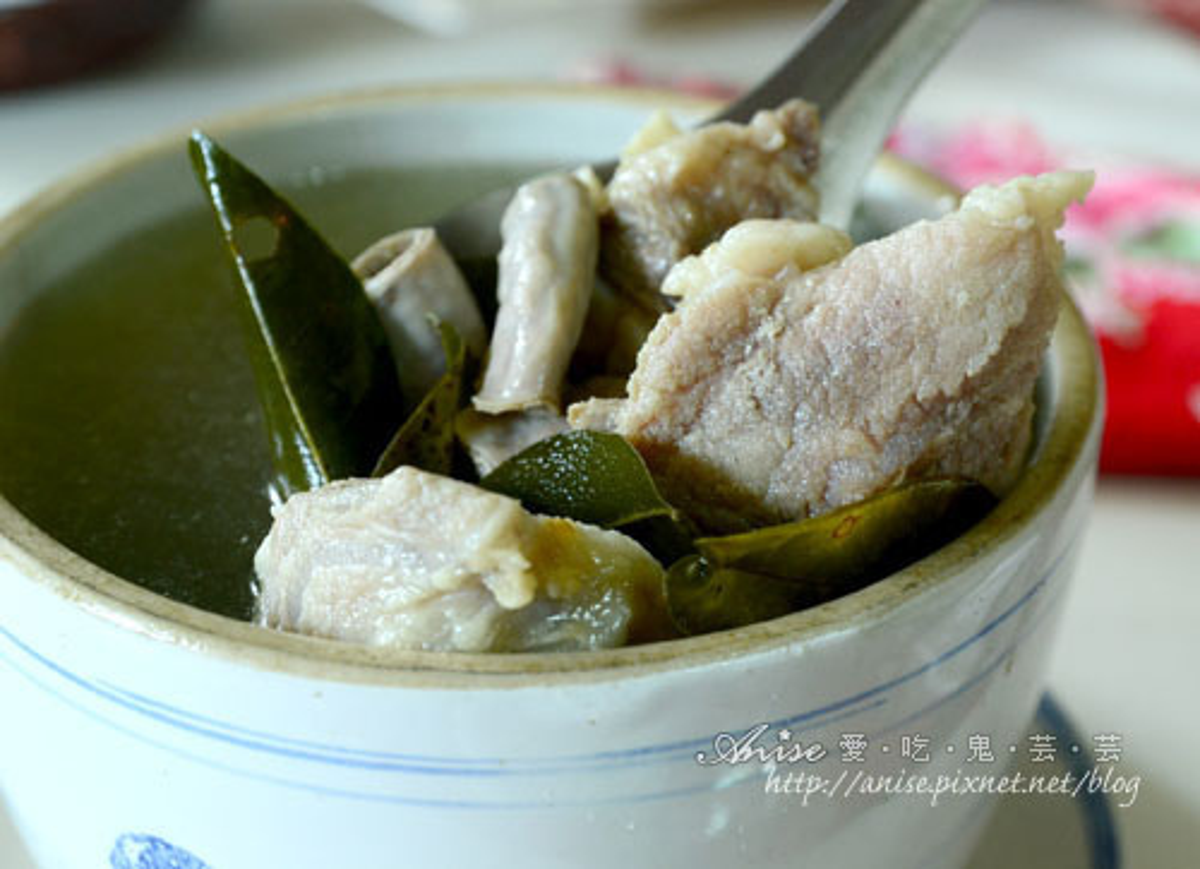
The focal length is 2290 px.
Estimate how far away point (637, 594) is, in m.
0.23
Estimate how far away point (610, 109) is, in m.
0.33
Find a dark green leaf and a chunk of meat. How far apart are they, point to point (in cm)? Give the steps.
Dark green leaf: pixel (301, 330), depth ≈ 26.4 cm
Chunk of meat: pixel (855, 366), depth ≈ 23.5 cm
Difference in the image plane ≈ 6.1 cm
Depth difference = 26.4 - 23.5 = 2.9 cm
Distance = √(difference in the image plane² + depth difference²) = √(6.1² + 2.9²) = 6.8 cm
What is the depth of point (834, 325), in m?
0.23
